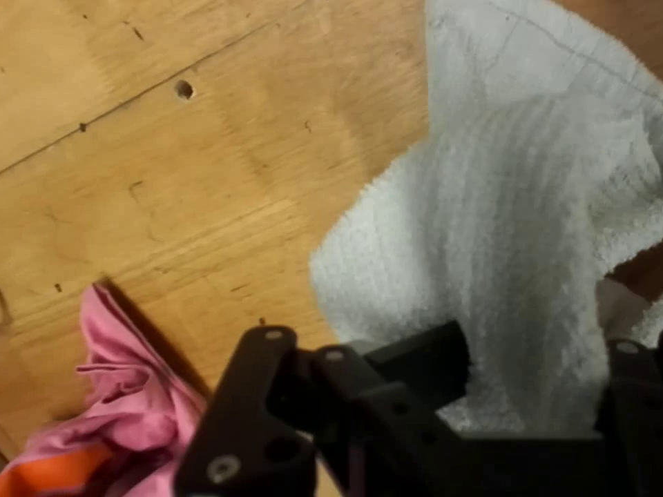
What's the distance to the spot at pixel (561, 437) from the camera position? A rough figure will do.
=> 0.09 metres
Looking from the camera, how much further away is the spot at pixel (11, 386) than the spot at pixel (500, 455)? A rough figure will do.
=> 0.32 metres
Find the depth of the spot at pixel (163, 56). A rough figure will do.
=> 0.26 metres
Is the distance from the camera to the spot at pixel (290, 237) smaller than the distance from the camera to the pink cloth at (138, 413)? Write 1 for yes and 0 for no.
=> 1
